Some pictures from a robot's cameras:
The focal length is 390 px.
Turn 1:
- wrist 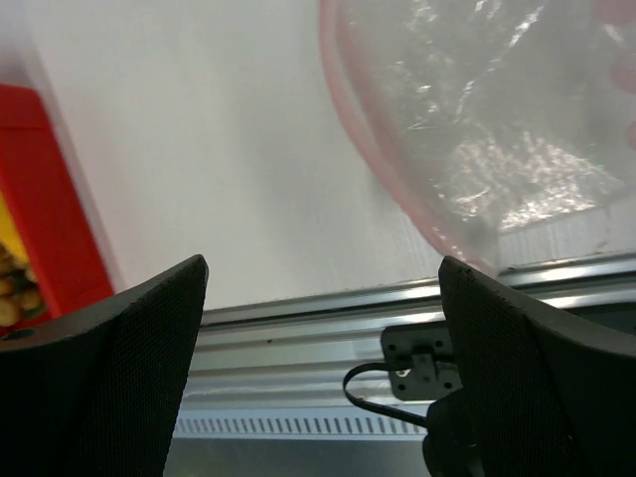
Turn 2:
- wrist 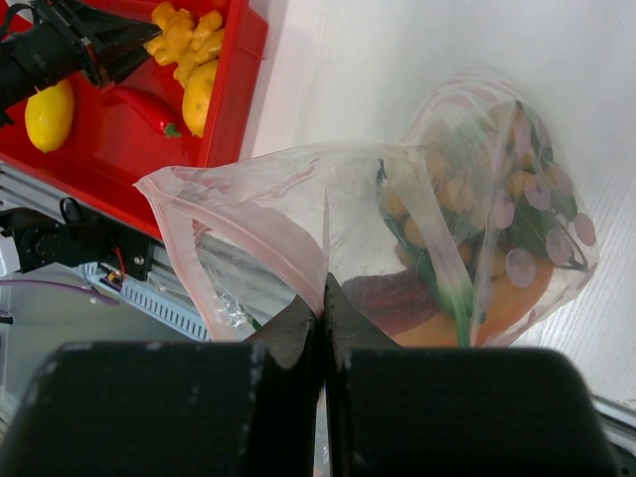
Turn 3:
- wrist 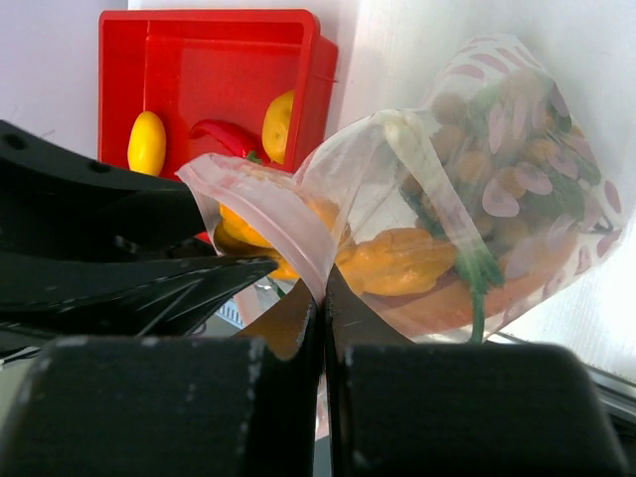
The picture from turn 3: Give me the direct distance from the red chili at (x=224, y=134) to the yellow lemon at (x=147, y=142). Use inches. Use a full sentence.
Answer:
The distance separating the red chili at (x=224, y=134) and the yellow lemon at (x=147, y=142) is roughly 5.7 inches.
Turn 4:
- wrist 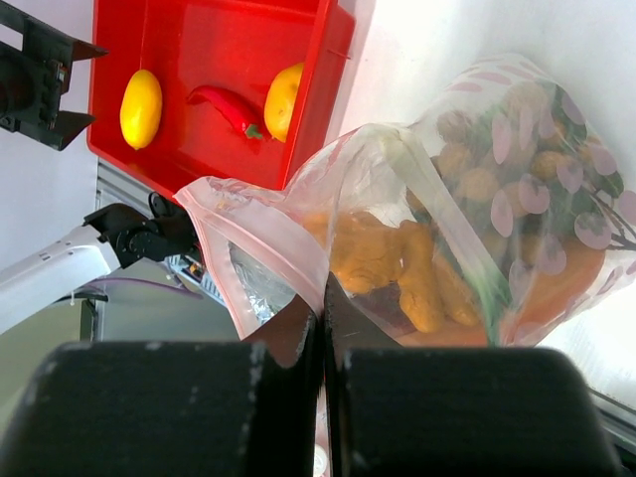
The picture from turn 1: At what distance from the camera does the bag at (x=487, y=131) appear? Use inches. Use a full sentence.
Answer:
From the lens, the bag at (x=487, y=131) is about 11.7 inches away.
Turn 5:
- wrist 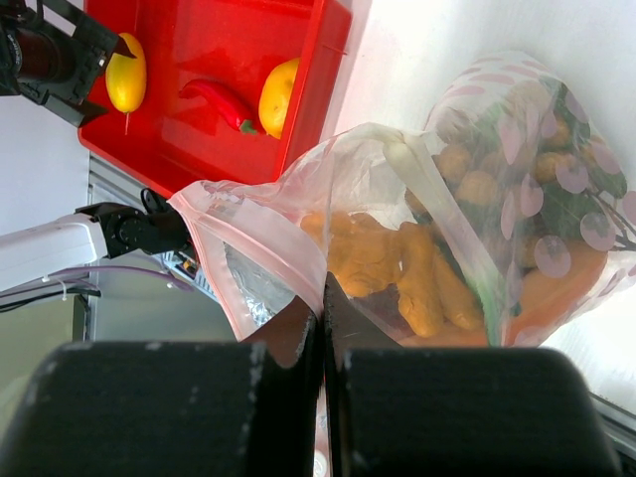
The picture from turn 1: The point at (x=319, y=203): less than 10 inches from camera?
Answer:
No.
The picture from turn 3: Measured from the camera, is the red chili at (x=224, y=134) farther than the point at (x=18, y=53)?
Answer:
No.
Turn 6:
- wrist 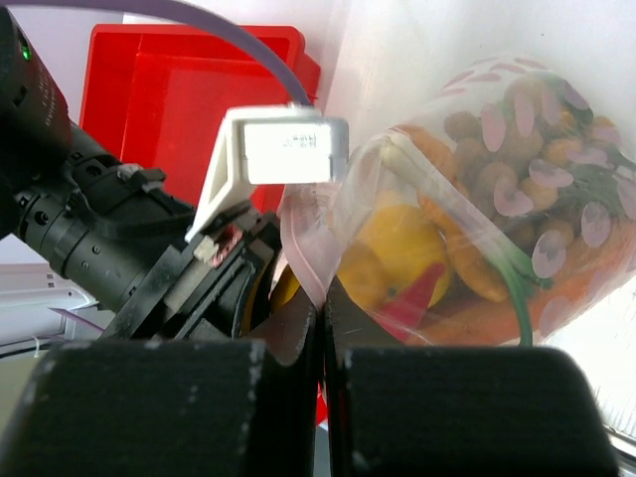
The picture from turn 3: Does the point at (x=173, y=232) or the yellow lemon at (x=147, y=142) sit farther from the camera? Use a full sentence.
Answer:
Between the yellow lemon at (x=147, y=142) and the point at (x=173, y=232), the one that lies farther from the camera is the yellow lemon at (x=147, y=142).
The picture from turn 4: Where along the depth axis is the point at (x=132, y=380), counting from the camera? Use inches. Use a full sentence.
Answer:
By my estimate, the point at (x=132, y=380) is 1.3 inches from the camera.
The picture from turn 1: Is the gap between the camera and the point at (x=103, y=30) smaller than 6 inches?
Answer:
No.
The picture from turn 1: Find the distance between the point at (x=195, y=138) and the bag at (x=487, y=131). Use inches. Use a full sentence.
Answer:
The distance of the point at (x=195, y=138) from the bag at (x=487, y=131) is about 10.3 inches.
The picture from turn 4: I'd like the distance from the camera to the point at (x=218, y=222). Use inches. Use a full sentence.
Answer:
The estimated depth of the point at (x=218, y=222) from the camera is 5.2 inches.
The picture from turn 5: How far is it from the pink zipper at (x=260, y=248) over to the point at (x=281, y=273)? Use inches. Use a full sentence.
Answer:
Going straight from the pink zipper at (x=260, y=248) to the point at (x=281, y=273) covers 0.4 inches.
